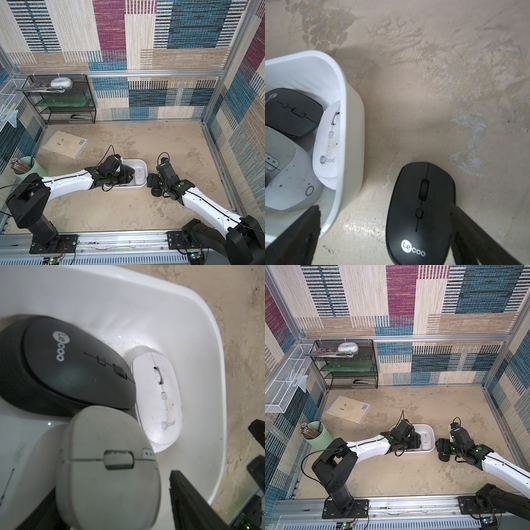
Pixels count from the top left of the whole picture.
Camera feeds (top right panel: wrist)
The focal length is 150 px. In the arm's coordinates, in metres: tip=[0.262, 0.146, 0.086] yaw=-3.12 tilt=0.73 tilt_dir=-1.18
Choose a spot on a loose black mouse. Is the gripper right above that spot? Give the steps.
Loose black mouse: pixel (420, 206)
Where the gripper would land: (401, 199)
Error right in the image: about 0.017 m
Error up in the image: about -0.004 m
Image right, in the arm's axes = (cos(yaw), sin(yaw)) = (cos(-3.12), sin(-3.12)) = (-1.000, -0.022)
Image up, in the arm's axes = (-sin(yaw), cos(yaw)) = (0.022, -1.000)
Move = error right * image right + error up * image up = 0.017 * (-1.000, -0.022) + (-0.004) * (0.022, -1.000) = (-0.017, 0.004) m
New position = tip + move = (0.262, 0.146) + (-0.017, 0.004) = (0.245, 0.150) m
Length of the move = sqrt((-0.017)^2 + 0.004^2) = 0.017 m
Lined up (within 0.02 m)? 0.017 < 0.02, so yes
